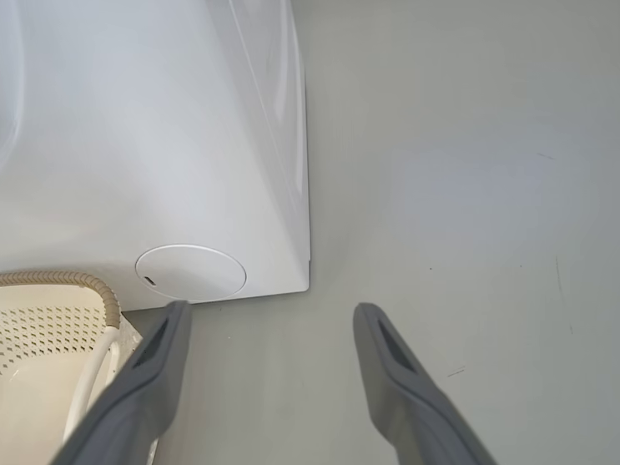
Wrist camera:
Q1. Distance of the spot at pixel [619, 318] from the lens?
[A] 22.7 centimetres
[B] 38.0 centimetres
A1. [B] 38.0 centimetres

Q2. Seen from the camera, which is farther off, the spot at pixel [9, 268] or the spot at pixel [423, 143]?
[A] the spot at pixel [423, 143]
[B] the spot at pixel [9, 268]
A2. [A] the spot at pixel [423, 143]

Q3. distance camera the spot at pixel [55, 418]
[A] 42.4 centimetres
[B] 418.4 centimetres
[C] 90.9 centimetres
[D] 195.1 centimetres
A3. [A] 42.4 centimetres

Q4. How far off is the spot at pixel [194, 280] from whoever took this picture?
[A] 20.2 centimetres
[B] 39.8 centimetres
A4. [B] 39.8 centimetres

